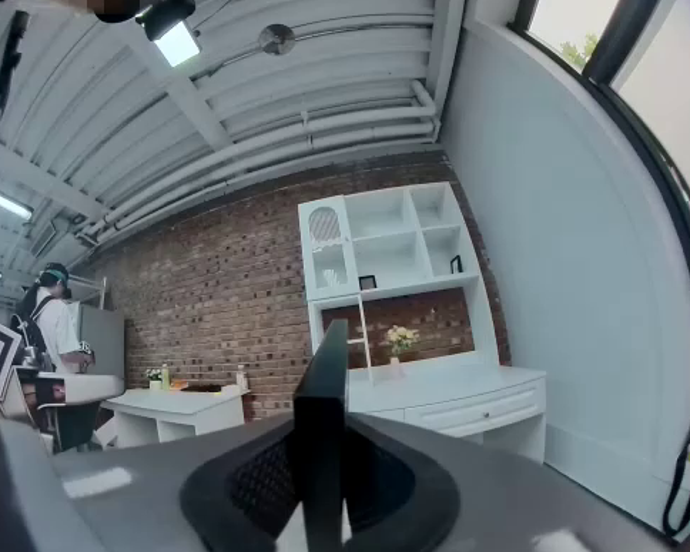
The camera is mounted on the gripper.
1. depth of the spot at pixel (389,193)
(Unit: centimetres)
134.8 cm
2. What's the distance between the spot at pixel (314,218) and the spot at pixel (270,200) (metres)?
0.724 m
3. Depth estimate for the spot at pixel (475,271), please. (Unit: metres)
1.130 m
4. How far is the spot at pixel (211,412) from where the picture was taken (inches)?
34.1 in
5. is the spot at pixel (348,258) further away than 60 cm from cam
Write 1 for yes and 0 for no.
1
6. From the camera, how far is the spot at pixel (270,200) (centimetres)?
177.8 cm
